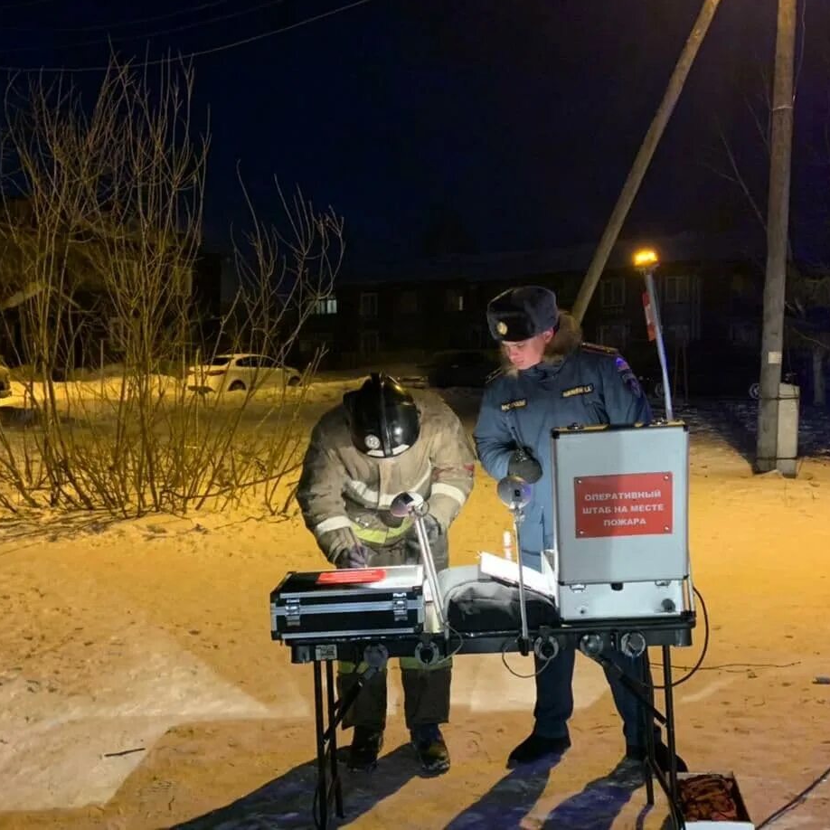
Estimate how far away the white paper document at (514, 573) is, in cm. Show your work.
Endpoints: (479, 561), (556, 587)
Actual span ≈ 28.5 cm
Span in the image = √((556 − 479)² + (587 − 561)²) = 81 px
Focal length ≈ 940 px
Distance = focal length × actual span / span in the image = 940 × 28.5 / 81 = 330.7 cm
